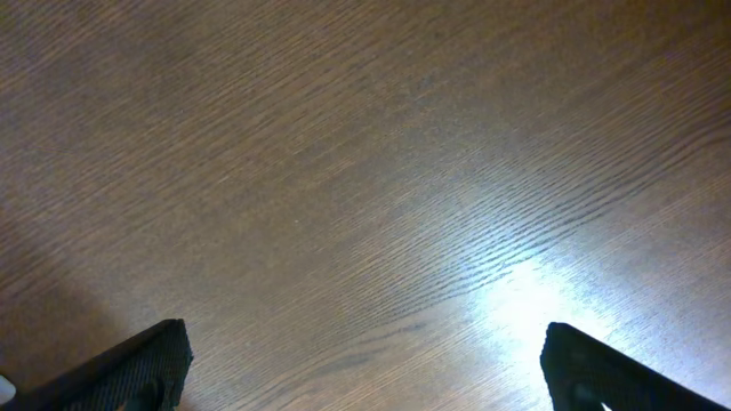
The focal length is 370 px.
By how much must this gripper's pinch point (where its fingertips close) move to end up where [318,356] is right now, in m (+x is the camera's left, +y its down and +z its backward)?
(0.033, 0.079, -0.181)

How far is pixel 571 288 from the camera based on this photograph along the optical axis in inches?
11.51

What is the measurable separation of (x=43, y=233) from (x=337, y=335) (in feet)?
0.66

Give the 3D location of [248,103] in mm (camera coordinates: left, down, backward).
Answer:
(70, -62, -228)

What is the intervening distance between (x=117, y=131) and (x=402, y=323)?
230mm

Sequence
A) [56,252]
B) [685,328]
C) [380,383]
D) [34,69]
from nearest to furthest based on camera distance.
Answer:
1. [34,69]
2. [56,252]
3. [380,383]
4. [685,328]

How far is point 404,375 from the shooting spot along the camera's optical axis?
0.29 m

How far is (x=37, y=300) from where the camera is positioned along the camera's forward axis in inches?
9.40

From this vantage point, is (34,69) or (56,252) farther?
(56,252)

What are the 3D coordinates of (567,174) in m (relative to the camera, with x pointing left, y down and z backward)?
(-0.149, -0.022, -0.269)

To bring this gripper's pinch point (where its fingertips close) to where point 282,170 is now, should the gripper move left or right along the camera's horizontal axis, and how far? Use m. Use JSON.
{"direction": "left", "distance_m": 0.051}

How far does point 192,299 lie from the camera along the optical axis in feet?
0.83

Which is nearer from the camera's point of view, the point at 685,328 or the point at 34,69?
the point at 34,69

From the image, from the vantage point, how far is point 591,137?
264mm

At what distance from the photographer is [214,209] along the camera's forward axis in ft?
0.79

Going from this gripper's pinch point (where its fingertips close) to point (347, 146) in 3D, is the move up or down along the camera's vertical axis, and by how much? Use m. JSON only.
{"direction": "up", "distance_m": 0.072}

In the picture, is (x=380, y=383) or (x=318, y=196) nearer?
(x=318, y=196)

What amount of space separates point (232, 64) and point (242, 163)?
60 millimetres

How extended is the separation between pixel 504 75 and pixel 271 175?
16.7 cm

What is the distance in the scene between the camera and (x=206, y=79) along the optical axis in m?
0.22

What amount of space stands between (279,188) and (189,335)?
123 mm

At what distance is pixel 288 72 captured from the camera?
22.7 cm

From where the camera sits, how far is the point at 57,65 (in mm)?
210

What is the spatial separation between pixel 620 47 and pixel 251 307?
0.31 metres

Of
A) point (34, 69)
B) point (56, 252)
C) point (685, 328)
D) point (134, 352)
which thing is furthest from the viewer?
point (685, 328)

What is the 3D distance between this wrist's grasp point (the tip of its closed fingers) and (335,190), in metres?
0.16

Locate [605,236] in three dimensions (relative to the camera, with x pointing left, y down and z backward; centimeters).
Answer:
(-18.9, 2.6, -28.5)
